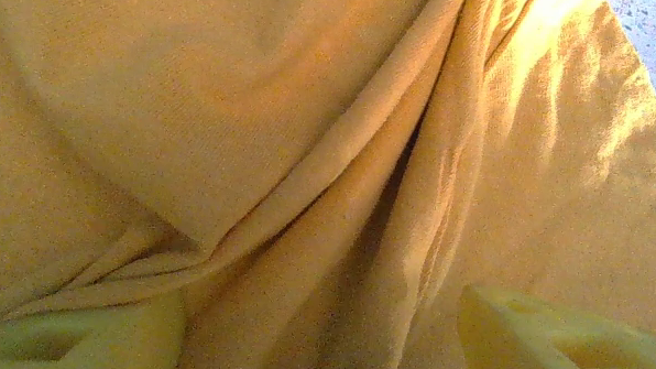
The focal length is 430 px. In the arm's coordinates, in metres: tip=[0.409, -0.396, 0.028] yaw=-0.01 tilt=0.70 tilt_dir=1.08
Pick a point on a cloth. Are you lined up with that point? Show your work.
Cloth: pixel (312, 109)
Going straight down, the gripper lands at: (313, 302)
Error right in the image ≈ -0.001 m
Error up in the image ≈ 0.043 m
Image right, in the arm's axes = (cos(yaw), sin(yaw)) = (cos(-0.01), sin(-0.01)) = (1.000, -0.010)
Image up, in the arm's axes = (-sin(yaw), cos(yaw)) = (0.010, 1.000)
Move = error right · image right + error up · image up = -0.001 · (1.000, -0.010) + 0.043 · (0.010, 1.000) = (-0.001, 0.043) m
New position = tip + move = (0.409, -0.396) + (-0.001, 0.043) = (0.408, -0.353) m
Distance to move = √((-0.001)² + 0.043²) = 0.043 m
Lined up (within 0.02 m)? 0.043 ≥ 0.02, so no
